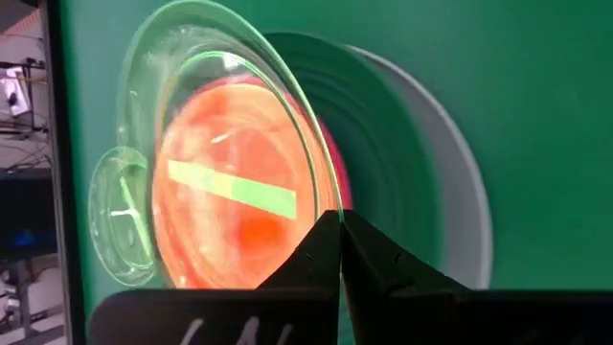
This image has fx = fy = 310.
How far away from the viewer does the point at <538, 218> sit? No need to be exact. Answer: 0.15 m
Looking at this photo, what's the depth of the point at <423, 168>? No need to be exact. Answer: 0.18 m
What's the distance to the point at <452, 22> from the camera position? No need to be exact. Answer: 0.17 m
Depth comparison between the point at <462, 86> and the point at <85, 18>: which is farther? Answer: the point at <85, 18>
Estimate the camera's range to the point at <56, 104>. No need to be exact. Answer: 0.43 m
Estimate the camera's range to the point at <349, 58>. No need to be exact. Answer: 0.20 m
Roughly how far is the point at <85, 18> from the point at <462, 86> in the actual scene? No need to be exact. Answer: 0.47 m
